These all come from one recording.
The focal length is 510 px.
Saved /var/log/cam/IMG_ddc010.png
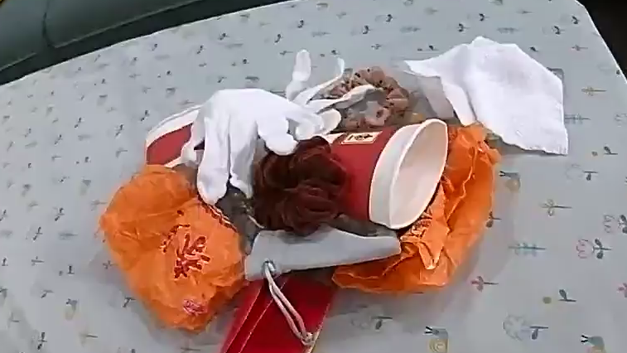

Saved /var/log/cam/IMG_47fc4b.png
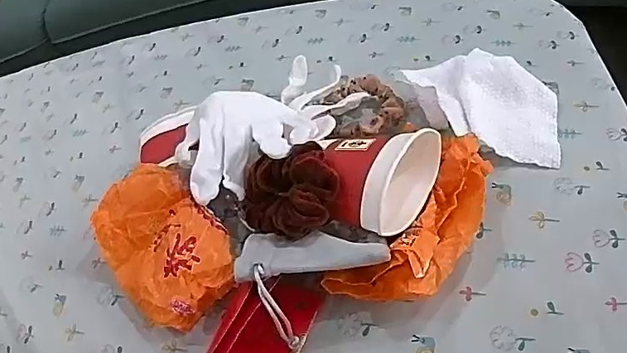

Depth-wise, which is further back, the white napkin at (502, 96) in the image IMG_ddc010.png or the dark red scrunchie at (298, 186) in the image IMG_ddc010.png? the white napkin
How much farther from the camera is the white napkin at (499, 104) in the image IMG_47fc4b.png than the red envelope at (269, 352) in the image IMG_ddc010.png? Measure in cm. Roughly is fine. 9 cm
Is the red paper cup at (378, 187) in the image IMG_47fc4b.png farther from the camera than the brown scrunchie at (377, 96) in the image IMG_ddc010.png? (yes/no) no
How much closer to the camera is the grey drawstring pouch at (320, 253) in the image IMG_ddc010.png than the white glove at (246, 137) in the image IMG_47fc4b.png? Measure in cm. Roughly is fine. 5 cm
